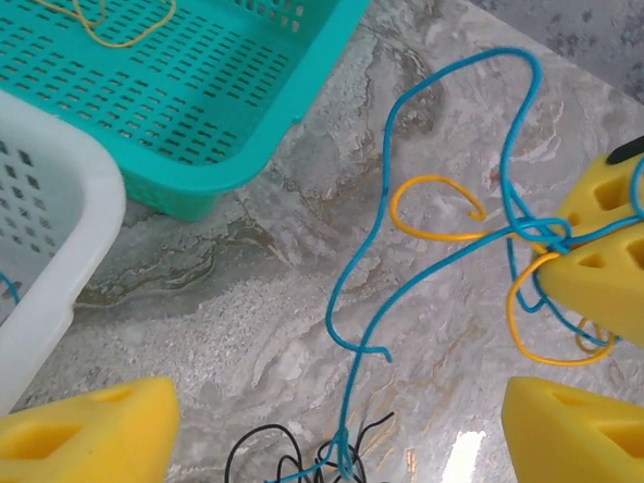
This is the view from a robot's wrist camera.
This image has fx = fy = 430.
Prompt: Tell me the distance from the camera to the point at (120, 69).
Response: 31.8 centimetres or so.

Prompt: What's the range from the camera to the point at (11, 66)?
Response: Approximately 29.7 centimetres.

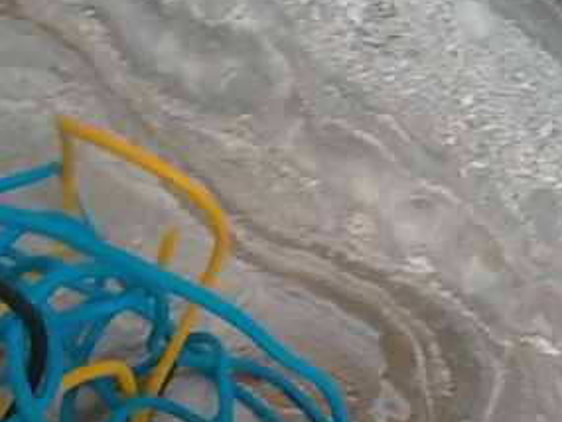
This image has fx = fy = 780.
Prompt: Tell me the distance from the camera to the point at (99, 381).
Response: 12.9 centimetres or so.

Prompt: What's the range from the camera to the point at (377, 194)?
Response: Approximately 16.8 centimetres.

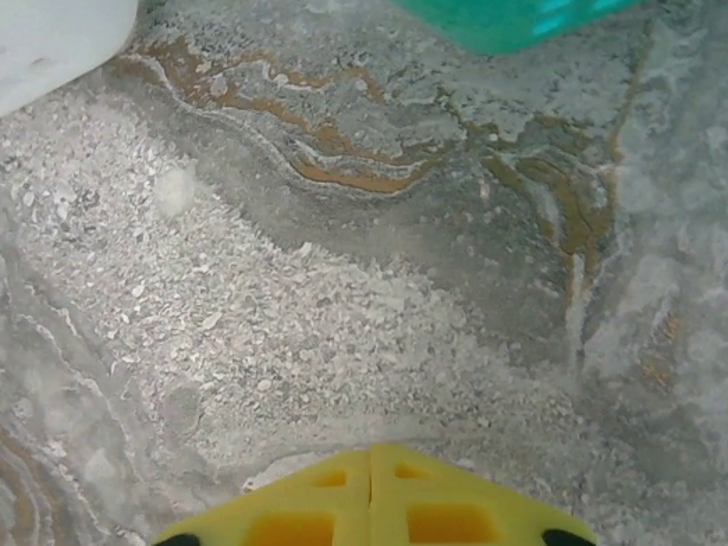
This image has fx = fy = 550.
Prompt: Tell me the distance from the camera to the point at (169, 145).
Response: 13.8 centimetres or so.

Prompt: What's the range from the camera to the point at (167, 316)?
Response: Approximately 13.5 centimetres.

